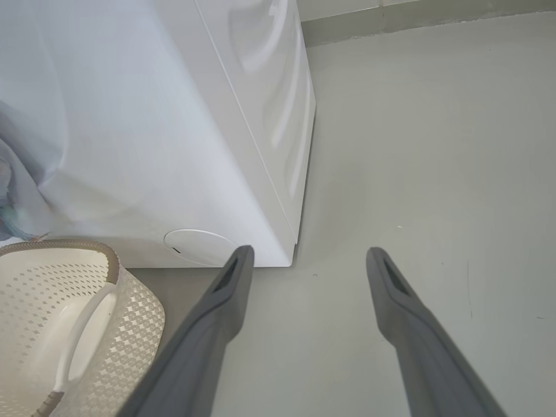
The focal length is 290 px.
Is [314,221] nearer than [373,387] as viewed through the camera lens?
No

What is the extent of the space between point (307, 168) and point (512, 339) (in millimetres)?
374

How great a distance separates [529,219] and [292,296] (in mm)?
331

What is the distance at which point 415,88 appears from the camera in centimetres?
56.8

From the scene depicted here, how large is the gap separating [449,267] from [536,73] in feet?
1.529

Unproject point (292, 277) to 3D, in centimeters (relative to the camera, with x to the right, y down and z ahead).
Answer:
(2.2, 9.8, 40.1)

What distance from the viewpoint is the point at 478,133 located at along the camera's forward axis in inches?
17.80

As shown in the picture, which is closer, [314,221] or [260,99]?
[260,99]

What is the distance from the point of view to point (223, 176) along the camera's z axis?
256mm

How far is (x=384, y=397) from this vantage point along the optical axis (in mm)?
284

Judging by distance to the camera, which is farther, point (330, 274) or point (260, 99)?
point (330, 274)

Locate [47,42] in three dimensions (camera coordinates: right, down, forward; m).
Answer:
(-0.143, -0.103, 0.181)

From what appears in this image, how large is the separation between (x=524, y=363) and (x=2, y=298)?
68.6 centimetres

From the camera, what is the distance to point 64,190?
312mm

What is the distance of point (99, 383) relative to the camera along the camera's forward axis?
30.4cm

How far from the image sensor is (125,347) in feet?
1.111

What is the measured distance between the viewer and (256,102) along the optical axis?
28.8 centimetres

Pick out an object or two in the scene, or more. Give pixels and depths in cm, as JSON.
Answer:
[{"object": "washing machine", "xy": [151, 116], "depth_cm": 21.4}]
